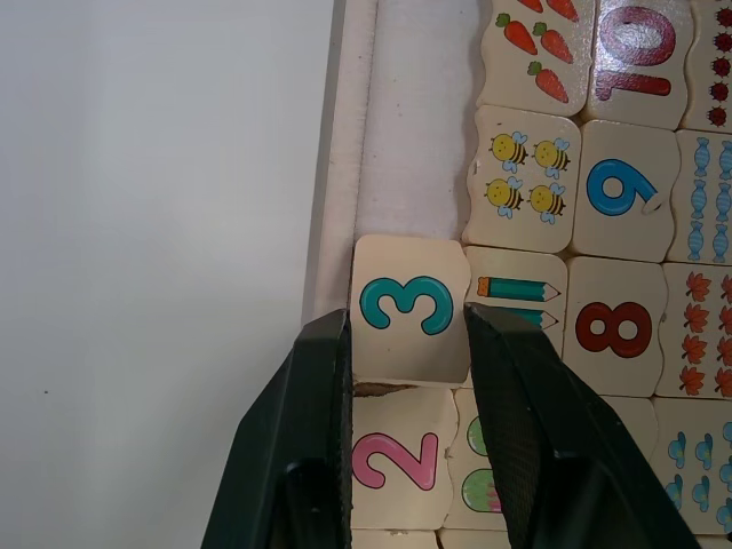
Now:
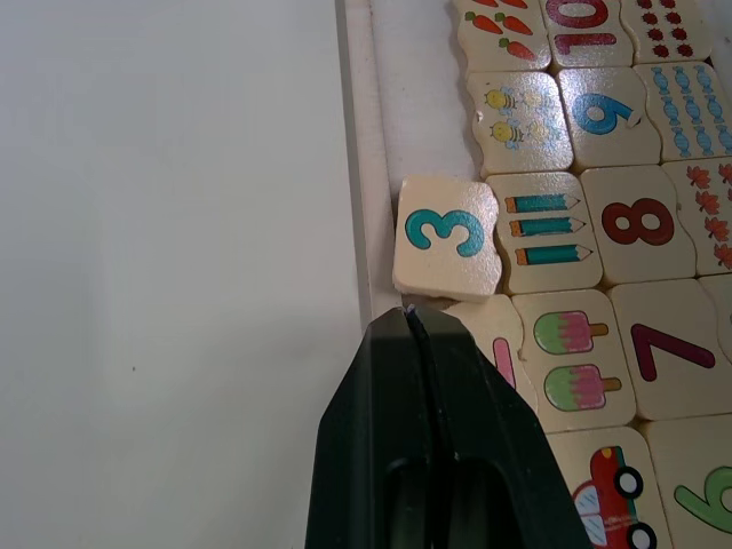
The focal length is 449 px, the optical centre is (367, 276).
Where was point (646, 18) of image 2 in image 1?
[717, 66]
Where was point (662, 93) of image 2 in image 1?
[698, 174]
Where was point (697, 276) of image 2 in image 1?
[653, 396]
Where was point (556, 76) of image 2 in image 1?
[583, 127]
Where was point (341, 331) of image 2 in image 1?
hidden
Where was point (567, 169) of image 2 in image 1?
[558, 253]
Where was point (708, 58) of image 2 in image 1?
out of view
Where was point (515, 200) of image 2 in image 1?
[489, 281]
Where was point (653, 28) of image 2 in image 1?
[720, 81]
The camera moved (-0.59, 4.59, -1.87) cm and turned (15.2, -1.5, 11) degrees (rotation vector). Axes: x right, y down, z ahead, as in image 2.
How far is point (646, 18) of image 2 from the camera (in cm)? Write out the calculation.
In image 1: (717, 66)
Lens distortion: too large to triangulate
Depth by eye ≈ 14.9 cm
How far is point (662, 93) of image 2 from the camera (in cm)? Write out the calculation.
In image 1: (698, 174)
Lens distortion: small
Corrected for the turn = (698, 174) rotated by (-15.2, 1.5, -11) degrees = (688, 233)
Parallax in y = 233 − 93 = 140 px
Pixels from centre = 233 − 276 = -43 px
Depth = (focal length × move down − pixels from centre × move ahead) ÷ parallax = (449 × 4.59 − (-43) × (-1.87)) ÷ 140 = (2060.91 − 80.41) ÷ 140 = 1980.5 ÷ 140 = 14.1 cm
